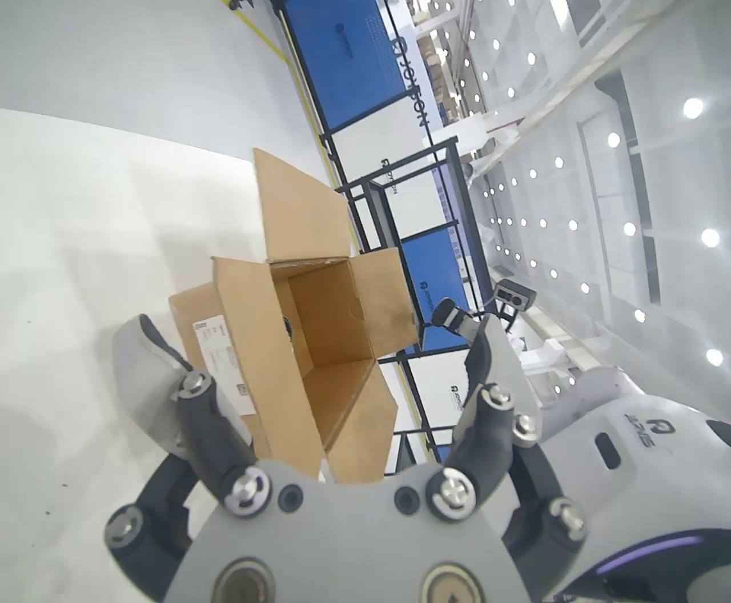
<question>What's the range from the camera to the surface at x=613, y=155?</question>
<answer>The camera is 3681 millimeters from the surface at x=613, y=155.</answer>
<question>Which has the lower depth value, the surface at x=213, y=219 or the surface at x=491, y=488?</question>
<answer>The surface at x=491, y=488 is closest.</answer>
<question>What is the distance between the camera and the surface at x=510, y=84?</question>
<answer>Close to 4348 millimeters.</answer>
<question>distance camera the surface at x=72, y=482</question>
<answer>About 204 millimeters.</answer>
<question>Which sits further from the lens, the surface at x=60, y=409 or the surface at x=338, y=587?</question>
<answer>The surface at x=60, y=409 is deeper.</answer>
